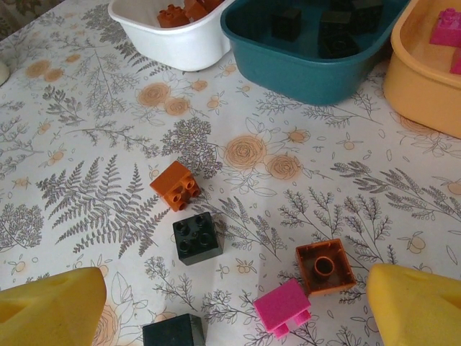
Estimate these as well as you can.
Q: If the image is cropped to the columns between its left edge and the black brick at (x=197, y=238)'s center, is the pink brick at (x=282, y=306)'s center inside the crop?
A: no
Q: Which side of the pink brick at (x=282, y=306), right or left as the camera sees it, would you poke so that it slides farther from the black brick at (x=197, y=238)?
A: left
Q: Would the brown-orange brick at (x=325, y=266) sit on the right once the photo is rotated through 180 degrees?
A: no
